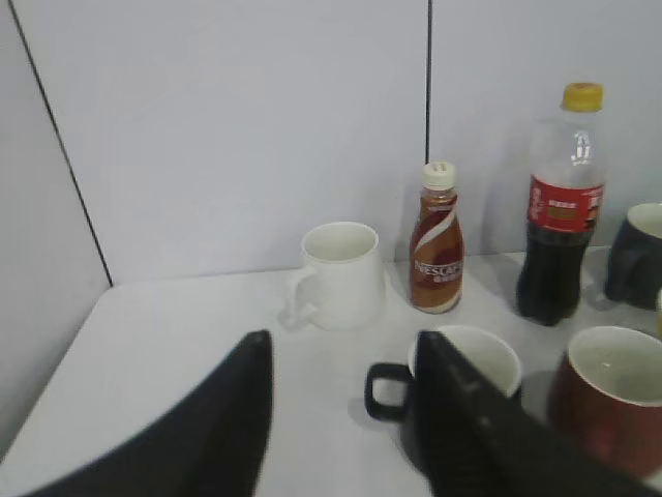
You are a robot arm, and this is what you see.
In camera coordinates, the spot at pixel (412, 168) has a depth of 58.8 centimeters.
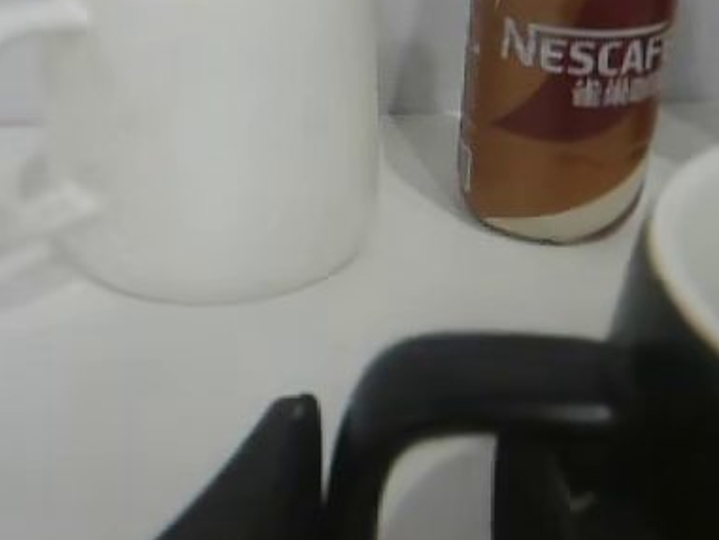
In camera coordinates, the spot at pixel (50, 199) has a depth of 22.9 centimeters.
